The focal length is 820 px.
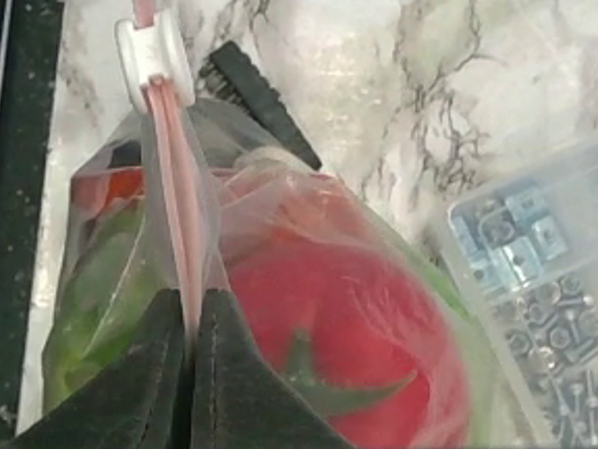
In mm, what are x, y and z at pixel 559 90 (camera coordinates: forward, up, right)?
(421, 68, 131)

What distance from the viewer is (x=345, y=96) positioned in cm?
40.9

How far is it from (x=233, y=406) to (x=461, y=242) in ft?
1.037

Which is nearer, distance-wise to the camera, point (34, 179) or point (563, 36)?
point (34, 179)

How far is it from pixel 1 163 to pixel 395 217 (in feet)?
0.640

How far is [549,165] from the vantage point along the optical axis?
402 mm

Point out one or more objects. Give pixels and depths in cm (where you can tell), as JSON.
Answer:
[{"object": "pinkish zipper", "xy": [171, 186]}, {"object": "red tomato", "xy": [343, 331], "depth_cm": 18.6}, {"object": "white slider", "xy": [150, 53]}]

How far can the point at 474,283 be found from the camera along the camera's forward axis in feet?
1.291

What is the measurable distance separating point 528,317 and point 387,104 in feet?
0.401

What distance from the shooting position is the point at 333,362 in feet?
0.598

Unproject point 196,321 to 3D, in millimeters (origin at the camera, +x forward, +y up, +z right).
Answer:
(126, -15, -16)

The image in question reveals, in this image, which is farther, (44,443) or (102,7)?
(102,7)

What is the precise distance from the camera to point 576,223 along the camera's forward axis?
1.317 feet

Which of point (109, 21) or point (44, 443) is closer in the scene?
point (44, 443)

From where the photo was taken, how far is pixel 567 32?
42.6 centimetres

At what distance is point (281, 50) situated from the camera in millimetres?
409

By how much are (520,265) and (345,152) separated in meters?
0.099

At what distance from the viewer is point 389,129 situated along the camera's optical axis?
1.340 feet
